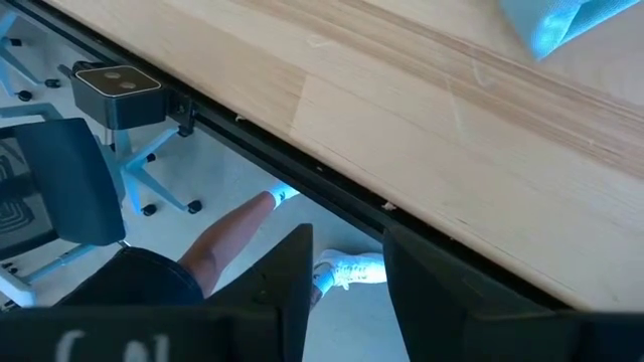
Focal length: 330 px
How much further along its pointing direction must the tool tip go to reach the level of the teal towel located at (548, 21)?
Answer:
0.05 m.
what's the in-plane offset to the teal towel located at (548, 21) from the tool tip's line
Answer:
0.08 m right; 0.07 m up.
